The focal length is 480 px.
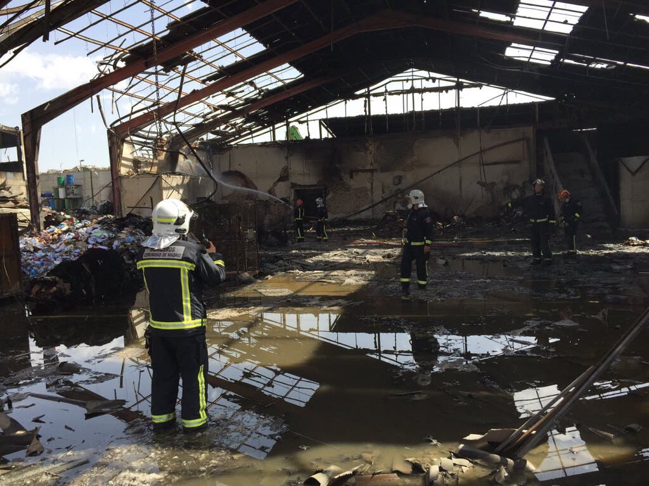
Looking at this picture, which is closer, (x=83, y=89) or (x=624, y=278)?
(x=624, y=278)

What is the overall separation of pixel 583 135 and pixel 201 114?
1652 cm

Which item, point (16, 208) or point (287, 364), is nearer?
point (287, 364)

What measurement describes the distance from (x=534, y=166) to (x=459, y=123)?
12.7 feet

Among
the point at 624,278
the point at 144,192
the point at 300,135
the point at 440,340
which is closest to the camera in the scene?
the point at 440,340

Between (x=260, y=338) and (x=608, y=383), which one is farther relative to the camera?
(x=260, y=338)

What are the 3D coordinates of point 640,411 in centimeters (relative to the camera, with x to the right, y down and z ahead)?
(247, 132, 374)

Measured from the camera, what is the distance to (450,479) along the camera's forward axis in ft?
9.57

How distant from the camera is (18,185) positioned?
1535 centimetres

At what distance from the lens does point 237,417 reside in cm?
392

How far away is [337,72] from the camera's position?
762 inches

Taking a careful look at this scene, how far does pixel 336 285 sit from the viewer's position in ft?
31.9

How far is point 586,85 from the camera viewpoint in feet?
55.4

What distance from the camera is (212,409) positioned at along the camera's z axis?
4105mm

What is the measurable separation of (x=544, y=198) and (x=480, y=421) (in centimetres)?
814

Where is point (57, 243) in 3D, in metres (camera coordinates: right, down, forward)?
(-6.71, 0.02, 12.02)

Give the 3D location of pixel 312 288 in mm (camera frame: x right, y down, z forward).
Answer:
(-242, 901, 9383)

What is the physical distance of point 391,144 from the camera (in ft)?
76.2

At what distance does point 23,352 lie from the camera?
605 cm

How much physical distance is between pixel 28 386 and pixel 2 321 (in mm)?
3843

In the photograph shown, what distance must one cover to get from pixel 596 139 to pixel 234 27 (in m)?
16.6

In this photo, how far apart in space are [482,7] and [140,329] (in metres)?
11.8

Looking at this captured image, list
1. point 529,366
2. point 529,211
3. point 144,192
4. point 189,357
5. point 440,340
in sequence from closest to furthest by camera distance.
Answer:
point 189,357 → point 529,366 → point 440,340 → point 529,211 → point 144,192
